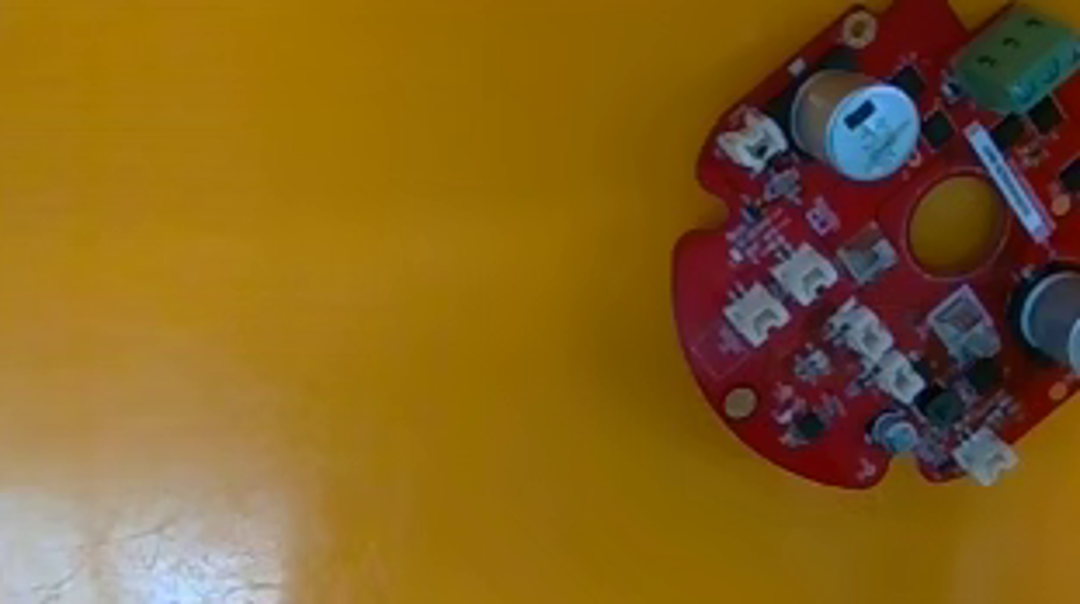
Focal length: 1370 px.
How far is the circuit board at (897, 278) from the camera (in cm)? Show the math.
Physical size ≈ 8.7 cm
Endpoints: (835, 483), (975, 25)
Size in pixels = sqrt((975 - 835)^2 + (483 - 25)^2) = 479 px
Distance = focal length * physical size / size in pixels = 1370 * 8.7 / 479 = 24.9 cm
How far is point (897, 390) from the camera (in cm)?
24.7
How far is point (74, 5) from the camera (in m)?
0.231
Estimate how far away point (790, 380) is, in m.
0.246
